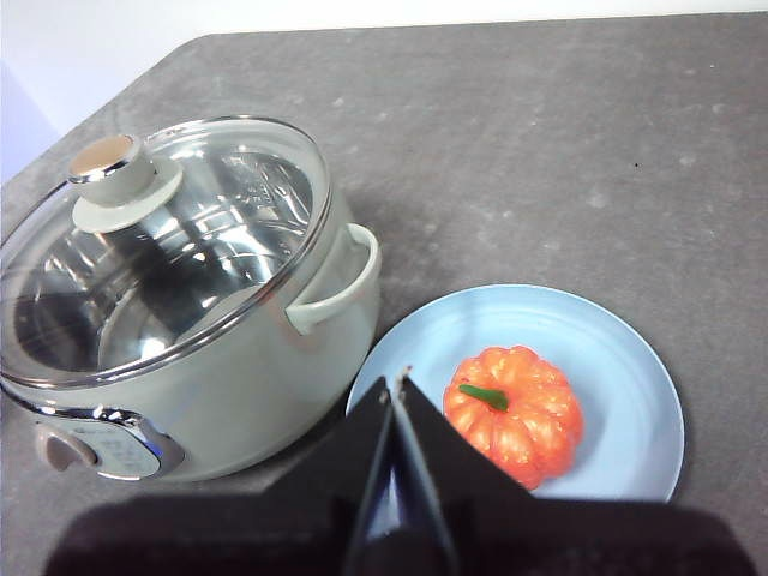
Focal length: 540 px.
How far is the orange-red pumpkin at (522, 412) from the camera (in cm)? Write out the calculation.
Physical size ≈ 7.9 cm
Edges: (461, 362), (574, 455)
Size in the image = √((574 − 461)² + (455 − 362)²) = 146 px
Distance from the camera = focal length × physical size / size in the image = 540 × 7.9 / 146 = 29.2 cm
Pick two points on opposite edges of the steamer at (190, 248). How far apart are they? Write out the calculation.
Physical size ≈ 26.2 cm
Edges: (190, 121), (190, 481)
Size in the image = 481 − 121 = 360 px
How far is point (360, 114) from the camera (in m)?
0.66
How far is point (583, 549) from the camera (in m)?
0.05
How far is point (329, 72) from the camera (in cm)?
75.6
